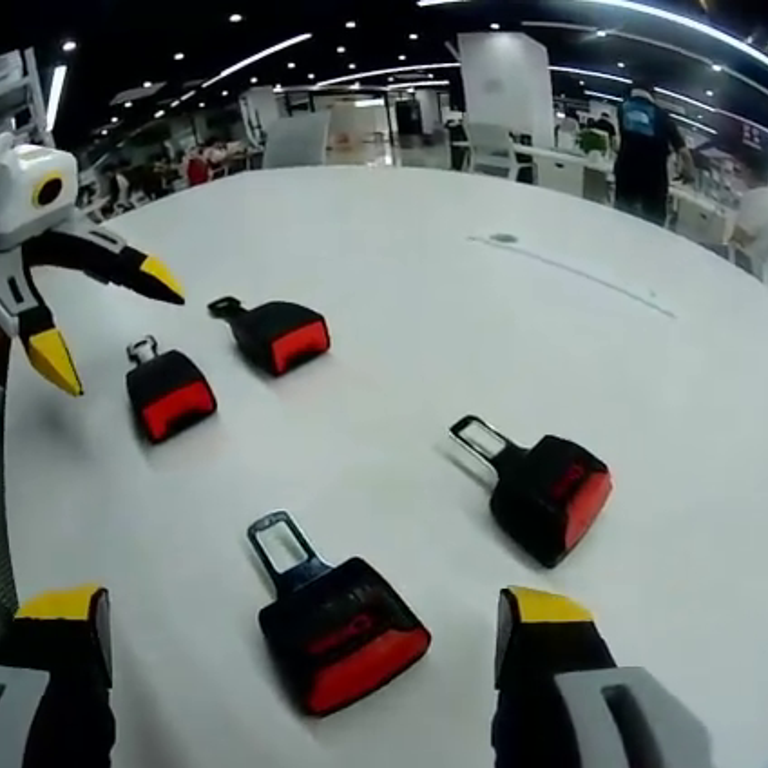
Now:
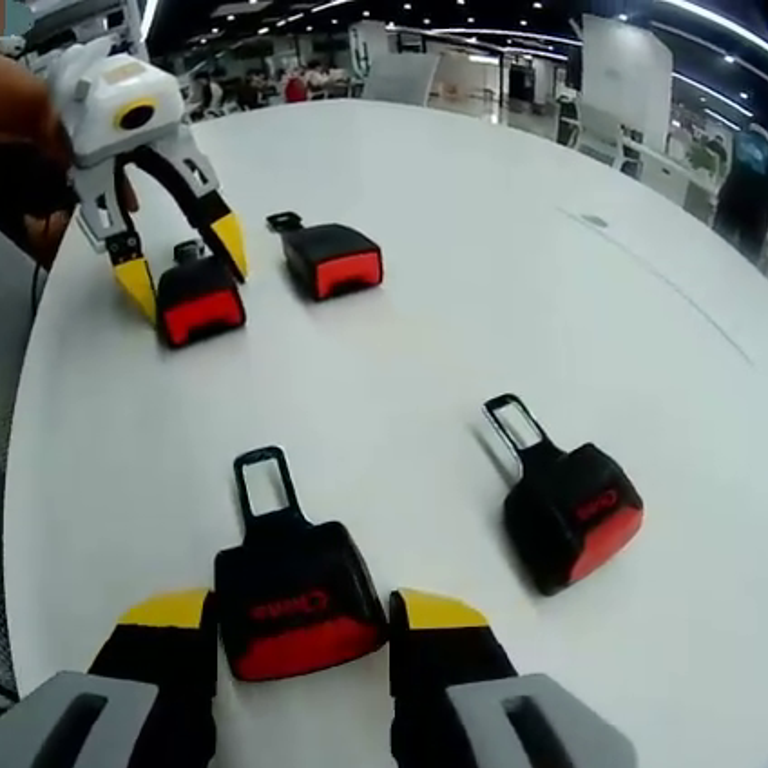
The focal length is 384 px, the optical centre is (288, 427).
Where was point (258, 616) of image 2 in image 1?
[316, 652]
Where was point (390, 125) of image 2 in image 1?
[297, 191]
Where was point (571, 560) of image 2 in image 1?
[562, 532]
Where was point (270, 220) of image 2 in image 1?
[211, 307]
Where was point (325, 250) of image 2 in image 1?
[275, 328]
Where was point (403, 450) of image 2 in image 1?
[389, 487]
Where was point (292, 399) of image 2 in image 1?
[279, 467]
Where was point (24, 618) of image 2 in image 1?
hidden
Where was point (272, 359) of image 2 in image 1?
[251, 436]
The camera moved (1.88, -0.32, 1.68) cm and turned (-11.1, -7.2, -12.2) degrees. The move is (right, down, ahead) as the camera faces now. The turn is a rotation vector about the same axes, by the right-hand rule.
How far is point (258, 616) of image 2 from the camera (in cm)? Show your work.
Same point in image 1: (316, 652)
Lens distortion: too large to triangulate
Depth: about 10.2 cm
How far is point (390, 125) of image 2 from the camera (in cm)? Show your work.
Same point in image 1: (297, 191)
Lens distortion: too large to triangulate
Depth: about 65.5 cm
